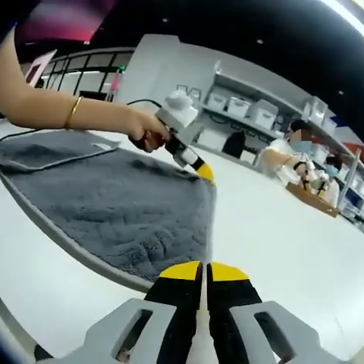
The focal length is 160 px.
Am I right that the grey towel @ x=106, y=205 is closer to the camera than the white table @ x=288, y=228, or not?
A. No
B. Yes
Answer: B
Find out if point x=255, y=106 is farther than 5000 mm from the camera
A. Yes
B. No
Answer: B
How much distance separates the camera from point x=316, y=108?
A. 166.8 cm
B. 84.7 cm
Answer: A
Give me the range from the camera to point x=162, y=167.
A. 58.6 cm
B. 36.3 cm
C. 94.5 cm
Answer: B
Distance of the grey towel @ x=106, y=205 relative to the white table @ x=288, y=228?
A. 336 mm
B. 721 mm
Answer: A
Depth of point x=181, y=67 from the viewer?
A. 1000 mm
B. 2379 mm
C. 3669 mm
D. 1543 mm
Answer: B
